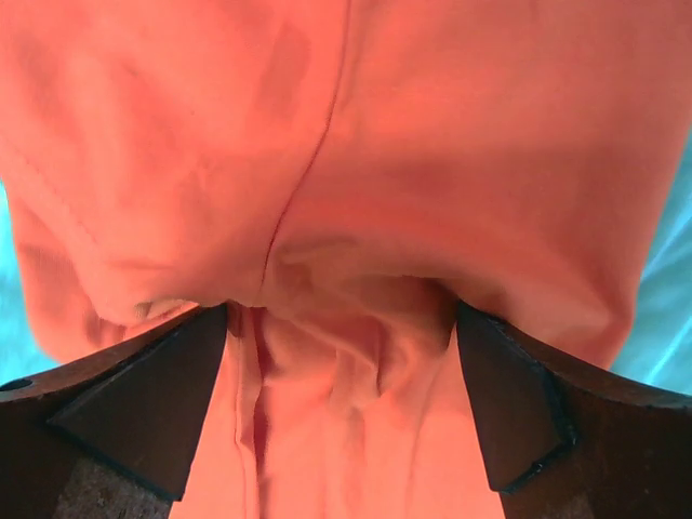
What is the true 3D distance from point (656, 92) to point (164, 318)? 16.7 cm
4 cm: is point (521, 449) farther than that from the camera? Yes
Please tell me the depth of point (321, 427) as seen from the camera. 17.4 cm
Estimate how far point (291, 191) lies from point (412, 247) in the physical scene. 4.1 cm
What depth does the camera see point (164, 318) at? 15.0 cm
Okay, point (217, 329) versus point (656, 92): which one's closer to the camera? Point (656, 92)
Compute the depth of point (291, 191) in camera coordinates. 13.2 cm
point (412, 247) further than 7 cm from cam Yes
